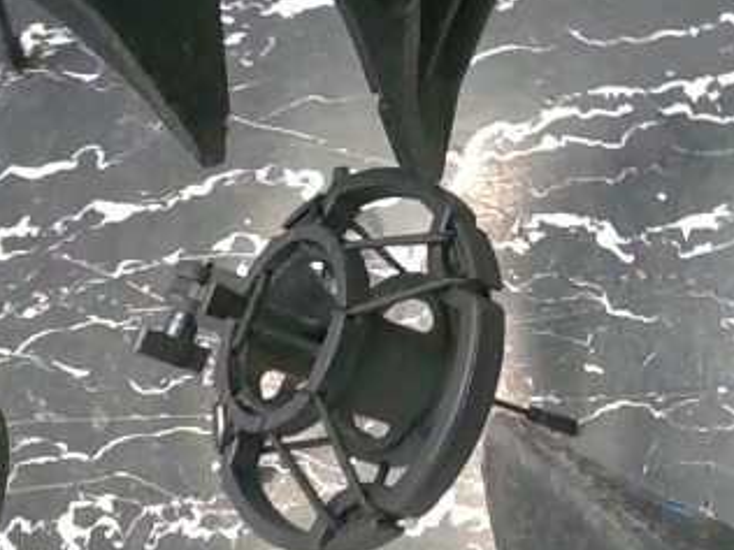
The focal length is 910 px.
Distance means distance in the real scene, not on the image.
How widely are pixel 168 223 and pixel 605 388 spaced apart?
26.0 centimetres

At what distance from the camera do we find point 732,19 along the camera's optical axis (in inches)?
17.96

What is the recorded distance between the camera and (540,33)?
484 millimetres

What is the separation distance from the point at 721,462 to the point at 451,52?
0.849 ft

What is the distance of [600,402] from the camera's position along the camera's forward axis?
436 millimetres

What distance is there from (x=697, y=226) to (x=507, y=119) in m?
0.11

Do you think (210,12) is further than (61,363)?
No

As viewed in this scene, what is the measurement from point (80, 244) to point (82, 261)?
1.1cm

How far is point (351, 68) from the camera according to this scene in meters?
0.51

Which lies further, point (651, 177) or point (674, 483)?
point (651, 177)

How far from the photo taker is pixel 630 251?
0.45m

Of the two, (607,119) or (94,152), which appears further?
(94,152)

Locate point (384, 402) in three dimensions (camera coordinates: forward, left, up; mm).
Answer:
(214, -4, -30)

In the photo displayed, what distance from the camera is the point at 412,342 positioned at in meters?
0.22

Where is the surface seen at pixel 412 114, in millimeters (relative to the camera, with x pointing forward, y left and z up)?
(233, -11, 40)

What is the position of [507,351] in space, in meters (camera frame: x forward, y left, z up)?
(0.454, -0.067, -0.038)

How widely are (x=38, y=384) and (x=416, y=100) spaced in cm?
38.8

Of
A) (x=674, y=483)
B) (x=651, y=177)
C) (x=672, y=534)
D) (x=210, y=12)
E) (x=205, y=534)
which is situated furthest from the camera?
(x=205, y=534)

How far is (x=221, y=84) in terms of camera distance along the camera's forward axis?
284 mm

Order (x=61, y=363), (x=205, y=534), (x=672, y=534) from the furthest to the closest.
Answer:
(x=61, y=363)
(x=205, y=534)
(x=672, y=534)

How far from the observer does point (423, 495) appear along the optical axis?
19.2 cm

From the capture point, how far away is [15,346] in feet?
1.80

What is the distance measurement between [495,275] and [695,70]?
11.65 inches
